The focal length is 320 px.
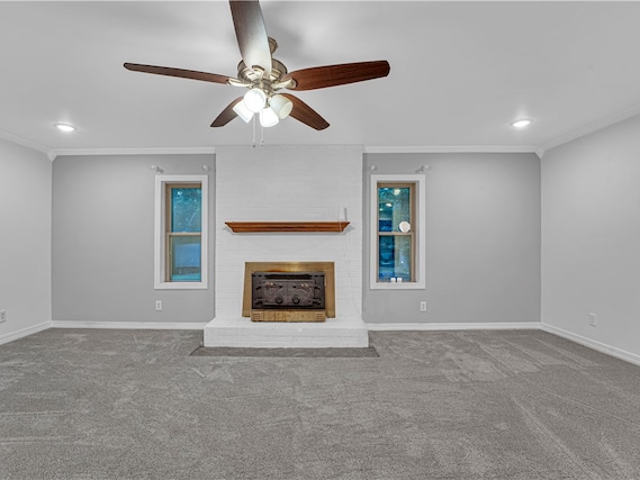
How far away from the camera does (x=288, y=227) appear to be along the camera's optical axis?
3.91m

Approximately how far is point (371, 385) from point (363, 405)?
1.13ft

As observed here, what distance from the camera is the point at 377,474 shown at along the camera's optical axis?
164 cm

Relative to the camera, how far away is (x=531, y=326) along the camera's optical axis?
172 inches

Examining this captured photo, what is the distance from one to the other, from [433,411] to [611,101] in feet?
10.1

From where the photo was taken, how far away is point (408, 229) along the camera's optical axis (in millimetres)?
4519

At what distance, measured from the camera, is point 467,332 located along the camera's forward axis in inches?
166

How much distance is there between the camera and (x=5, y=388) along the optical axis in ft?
7.95

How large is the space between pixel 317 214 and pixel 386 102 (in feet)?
5.41

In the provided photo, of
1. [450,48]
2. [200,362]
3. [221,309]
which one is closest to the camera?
[450,48]

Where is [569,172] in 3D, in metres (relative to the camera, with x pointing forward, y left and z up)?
(3.92, -2.94, 0.80)

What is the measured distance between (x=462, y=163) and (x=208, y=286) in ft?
12.5

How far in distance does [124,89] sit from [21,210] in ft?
8.40

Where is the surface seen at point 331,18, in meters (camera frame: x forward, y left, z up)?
(1.72, -0.06, 1.19)

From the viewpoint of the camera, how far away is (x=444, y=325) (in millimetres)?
4347

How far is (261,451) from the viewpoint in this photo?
179 cm

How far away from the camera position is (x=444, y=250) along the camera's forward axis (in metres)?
4.37

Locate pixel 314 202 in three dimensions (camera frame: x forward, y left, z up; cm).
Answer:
(412, 8, 48)

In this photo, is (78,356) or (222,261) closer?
(78,356)

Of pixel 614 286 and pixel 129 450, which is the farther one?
pixel 614 286

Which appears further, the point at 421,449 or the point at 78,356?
the point at 78,356

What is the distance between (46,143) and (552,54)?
5.25 meters

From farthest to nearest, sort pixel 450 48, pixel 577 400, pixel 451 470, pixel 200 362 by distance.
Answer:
pixel 200 362 > pixel 577 400 > pixel 450 48 > pixel 451 470
